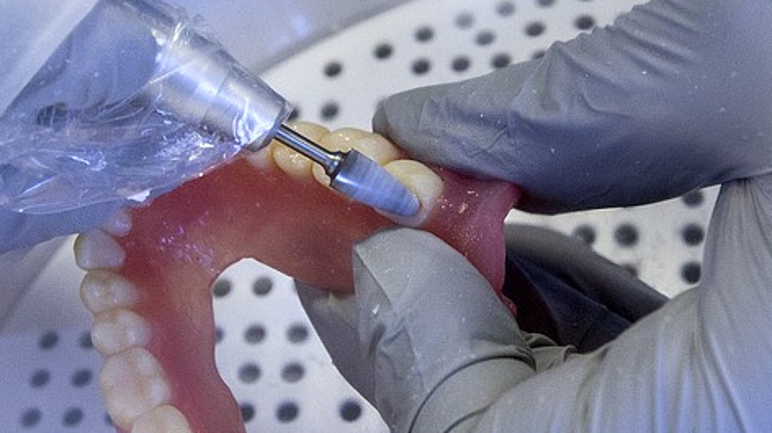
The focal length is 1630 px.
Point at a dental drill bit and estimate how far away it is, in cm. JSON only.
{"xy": [354, 175], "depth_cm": 21.7}
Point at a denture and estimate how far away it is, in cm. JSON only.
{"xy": [177, 335], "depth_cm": 24.5}
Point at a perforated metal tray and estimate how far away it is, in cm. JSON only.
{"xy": [267, 335], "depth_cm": 27.2}
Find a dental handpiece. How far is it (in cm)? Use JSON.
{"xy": [249, 107], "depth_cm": 19.9}
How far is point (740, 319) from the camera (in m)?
0.188
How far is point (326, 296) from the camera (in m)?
0.244
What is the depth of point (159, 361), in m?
0.241
